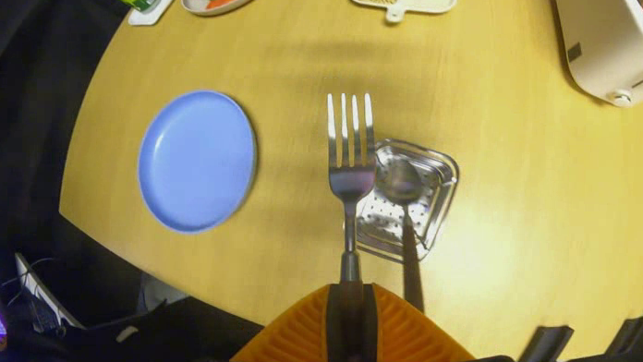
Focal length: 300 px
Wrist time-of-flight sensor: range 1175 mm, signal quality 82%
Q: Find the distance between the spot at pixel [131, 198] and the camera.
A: 44.6 cm
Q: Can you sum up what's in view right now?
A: I see a fork held upright over a wooden table, with a spoon resting on a shiny square metal dish and a round plate off to the left.
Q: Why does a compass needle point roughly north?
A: Its magnetic needle lines up with the Earth's magnetic field.
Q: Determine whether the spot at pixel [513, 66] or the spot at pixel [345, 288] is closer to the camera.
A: the spot at pixel [345, 288]
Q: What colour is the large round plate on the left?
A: Light blue
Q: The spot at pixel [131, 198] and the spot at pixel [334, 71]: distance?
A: 40.2 cm
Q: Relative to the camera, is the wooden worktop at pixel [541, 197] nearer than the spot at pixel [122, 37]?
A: yes
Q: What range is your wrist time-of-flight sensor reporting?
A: 1175 mm
